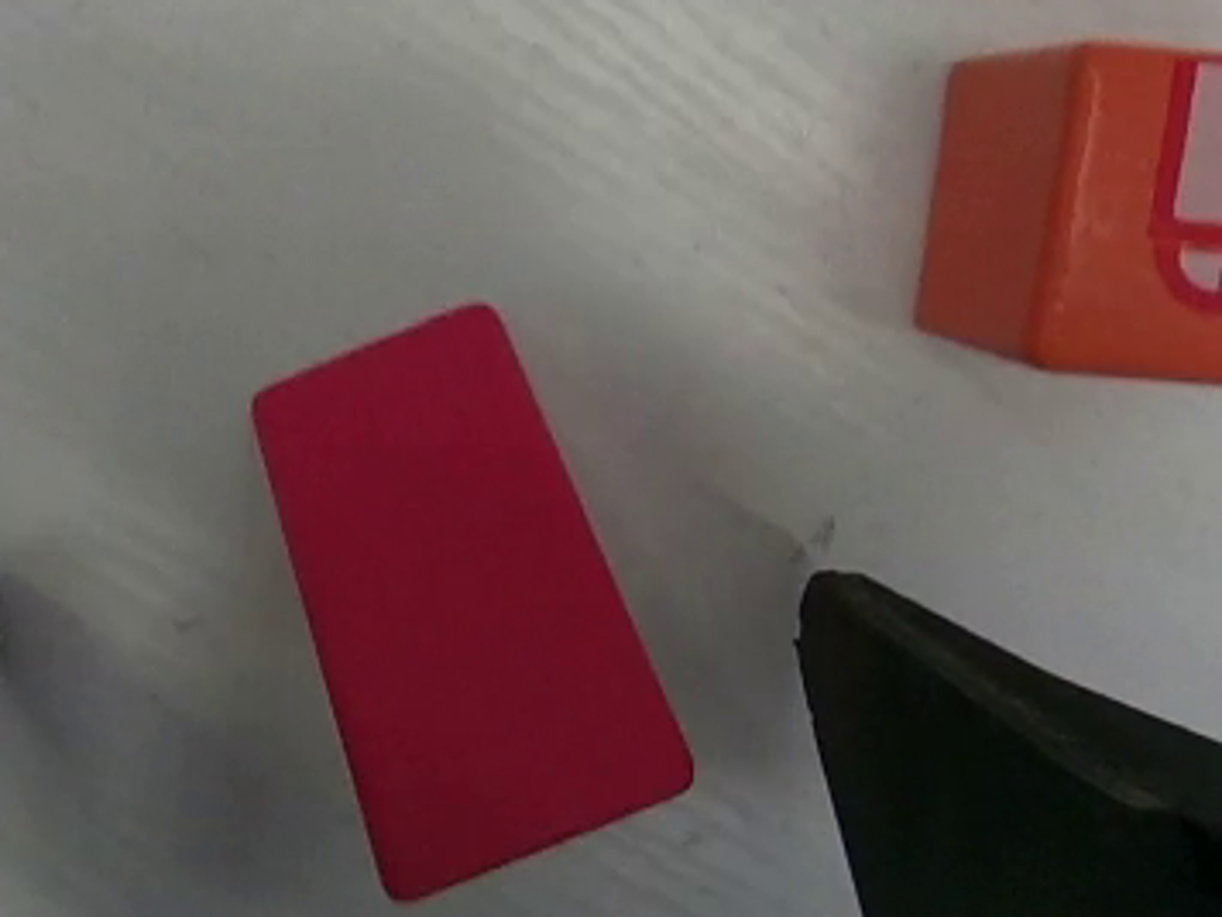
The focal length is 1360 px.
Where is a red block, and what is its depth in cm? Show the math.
Location: (468, 599)
Edges: (318, 652), (596, 541)
Apparent size = √((596 − 318)² + (652 − 541)²) = 299 px
Physical size ≈ 2.8 cm
Depth = focal length × physical size ÷ apparent size = 1360 × 2.8 ÷ 299 = 12.7 cm
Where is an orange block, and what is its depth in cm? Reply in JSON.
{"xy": [1158, 214], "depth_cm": 11.7}
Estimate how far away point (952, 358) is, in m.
0.149
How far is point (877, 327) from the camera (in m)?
0.149
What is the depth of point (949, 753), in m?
0.110
